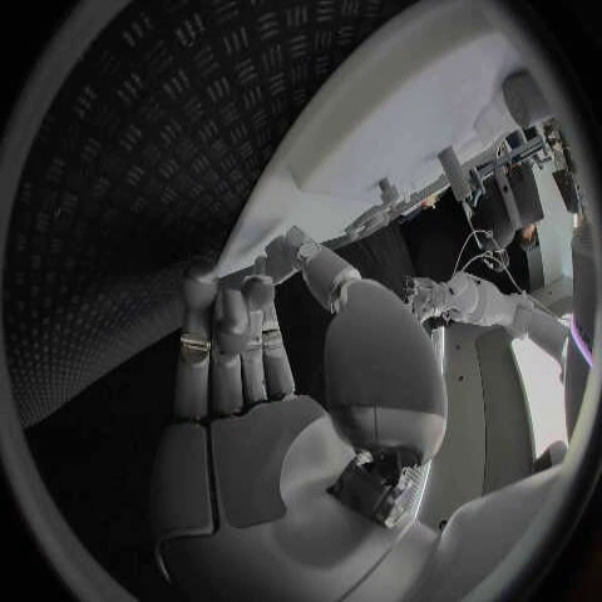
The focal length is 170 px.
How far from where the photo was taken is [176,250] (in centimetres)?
8.0

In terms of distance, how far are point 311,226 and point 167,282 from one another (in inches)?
5.36

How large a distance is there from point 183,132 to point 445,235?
3.411 metres

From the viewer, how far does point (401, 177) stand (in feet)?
0.362

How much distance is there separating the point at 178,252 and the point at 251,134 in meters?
0.068

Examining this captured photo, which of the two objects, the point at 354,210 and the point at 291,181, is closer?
the point at 291,181

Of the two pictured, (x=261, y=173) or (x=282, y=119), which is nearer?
(x=282, y=119)

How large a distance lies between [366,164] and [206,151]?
71 millimetres

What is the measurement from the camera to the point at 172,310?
14.8 cm

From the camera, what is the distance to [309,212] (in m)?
0.130

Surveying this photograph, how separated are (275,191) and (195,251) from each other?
0.059 m

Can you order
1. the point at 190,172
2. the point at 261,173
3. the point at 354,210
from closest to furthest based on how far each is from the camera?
1. the point at 190,172
2. the point at 261,173
3. the point at 354,210

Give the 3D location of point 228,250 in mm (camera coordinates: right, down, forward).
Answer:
(-48, -29, 113)

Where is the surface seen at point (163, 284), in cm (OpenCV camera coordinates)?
(-9.4, -0.9, 9.8)

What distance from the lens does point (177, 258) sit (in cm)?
8.8

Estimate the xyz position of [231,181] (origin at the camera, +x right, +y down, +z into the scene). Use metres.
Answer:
(-0.029, -0.042, 0.065)

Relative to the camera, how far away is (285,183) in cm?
7.9

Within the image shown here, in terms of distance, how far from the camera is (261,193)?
0.078 meters

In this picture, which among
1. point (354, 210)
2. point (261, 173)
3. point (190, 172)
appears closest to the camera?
point (190, 172)

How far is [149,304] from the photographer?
106 mm

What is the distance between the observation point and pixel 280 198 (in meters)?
0.089

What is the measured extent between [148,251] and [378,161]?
12.2 cm

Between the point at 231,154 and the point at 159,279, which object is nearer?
the point at 231,154
